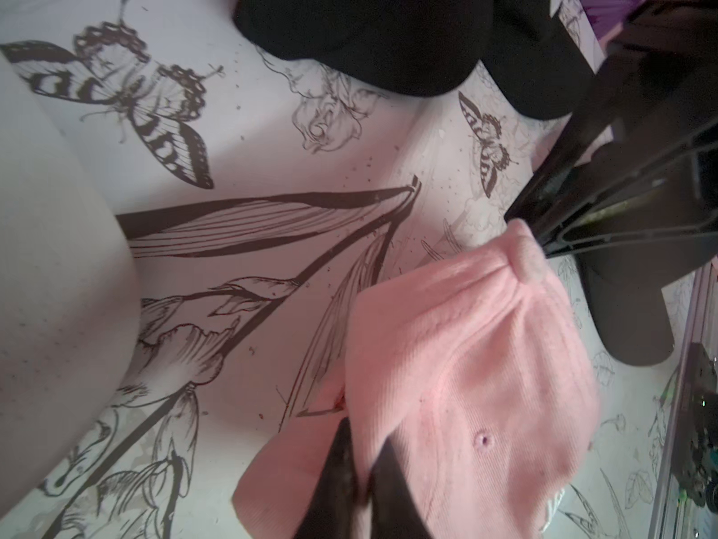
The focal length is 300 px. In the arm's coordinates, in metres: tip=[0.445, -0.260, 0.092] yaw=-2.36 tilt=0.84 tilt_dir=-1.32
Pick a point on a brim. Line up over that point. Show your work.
Brim: pixel (541, 73)
Going straight down, the gripper lands at: (292, 395)
Gap right in the image ≈ 0.236 m
Gap up in the image ≈ 0.275 m
Image right, in the arm's axes = (cos(yaw), sin(yaw)) = (cos(-2.36), sin(-2.36)) = (-0.710, -0.704)
Image up, in the arm's axes = (-sin(yaw), cos(yaw)) = (0.704, -0.710)
Move = gap right × image right + gap up × image up = 0.236 × (-0.710, -0.704) + 0.275 × (0.704, -0.710) = (0.026, -0.361) m
Goal = tip + move = (0.445, -0.260) + (0.026, -0.361) = (0.471, -0.621) m
Distance to move = √(0.026² + (-0.361)²) = 0.362 m
Lined up already (within 0.02 m)? 0.362 ≥ 0.02, so no
